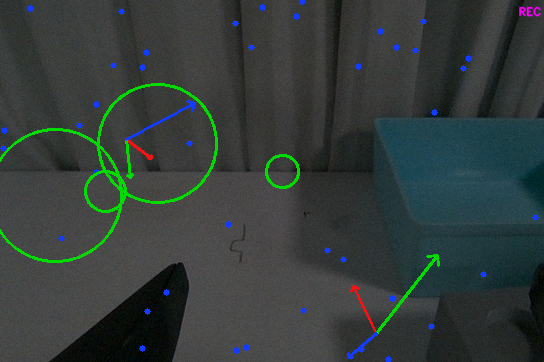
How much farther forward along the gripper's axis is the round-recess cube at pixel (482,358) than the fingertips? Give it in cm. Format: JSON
{"result_cm": 10.4}

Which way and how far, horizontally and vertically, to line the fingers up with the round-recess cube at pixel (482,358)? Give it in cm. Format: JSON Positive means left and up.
{"left_cm": -10.4, "up_cm": -17.2}

